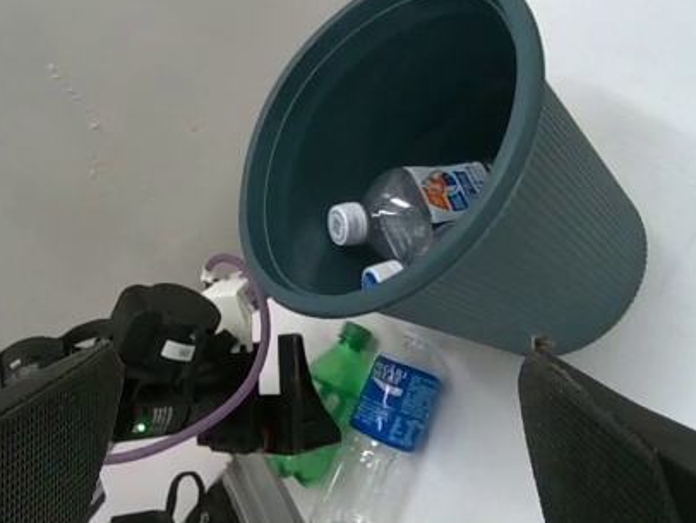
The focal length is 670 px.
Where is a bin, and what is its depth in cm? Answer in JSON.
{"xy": [587, 210], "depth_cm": 41.9}
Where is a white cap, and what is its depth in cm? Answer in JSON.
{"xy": [347, 223], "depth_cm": 48.0}
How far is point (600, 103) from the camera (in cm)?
59.1
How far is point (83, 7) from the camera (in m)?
0.619
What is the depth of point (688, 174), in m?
0.517
